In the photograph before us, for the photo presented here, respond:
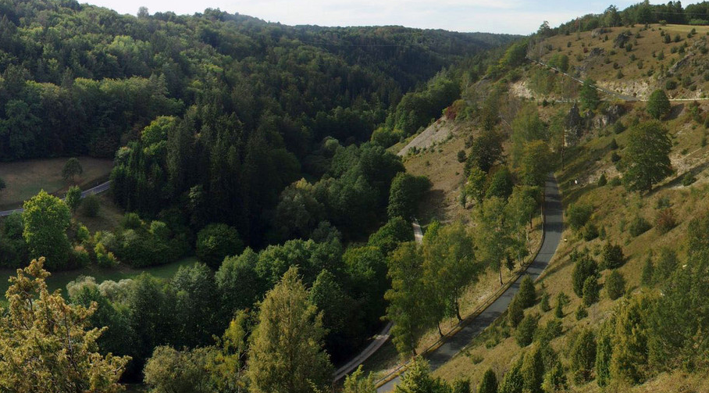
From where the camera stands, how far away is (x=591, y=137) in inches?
3027

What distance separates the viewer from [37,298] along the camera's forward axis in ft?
52.7

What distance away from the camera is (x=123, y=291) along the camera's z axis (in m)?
55.5

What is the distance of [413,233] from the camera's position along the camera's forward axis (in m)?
74.5

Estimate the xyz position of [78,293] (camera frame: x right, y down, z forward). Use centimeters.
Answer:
(-1906, 698, 5163)

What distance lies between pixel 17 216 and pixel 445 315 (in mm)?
47496

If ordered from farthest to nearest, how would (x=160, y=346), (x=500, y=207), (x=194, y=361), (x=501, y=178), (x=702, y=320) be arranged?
(x=501, y=178) → (x=500, y=207) → (x=160, y=346) → (x=194, y=361) → (x=702, y=320)

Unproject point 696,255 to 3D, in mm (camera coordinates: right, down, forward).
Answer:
(12504, 2126, 24442)

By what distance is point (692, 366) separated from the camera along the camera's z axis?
20715 millimetres

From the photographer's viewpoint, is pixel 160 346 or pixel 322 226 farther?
pixel 322 226

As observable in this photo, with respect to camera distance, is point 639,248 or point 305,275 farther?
point 305,275

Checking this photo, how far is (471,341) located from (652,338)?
25331mm

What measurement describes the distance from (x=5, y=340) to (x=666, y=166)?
2060 inches

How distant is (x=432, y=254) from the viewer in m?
49.3

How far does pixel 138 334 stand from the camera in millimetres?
51636

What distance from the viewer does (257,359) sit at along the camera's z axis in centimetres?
2389

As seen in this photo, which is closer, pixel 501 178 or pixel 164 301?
pixel 164 301

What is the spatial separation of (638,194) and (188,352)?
3705 centimetres

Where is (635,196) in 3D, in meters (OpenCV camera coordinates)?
(23.10, 0.02, 55.99)

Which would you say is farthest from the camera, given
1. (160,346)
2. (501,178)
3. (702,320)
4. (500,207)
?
(501,178)

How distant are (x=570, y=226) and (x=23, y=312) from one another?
5094cm

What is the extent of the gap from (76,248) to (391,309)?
1524 inches

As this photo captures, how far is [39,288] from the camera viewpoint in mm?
15589
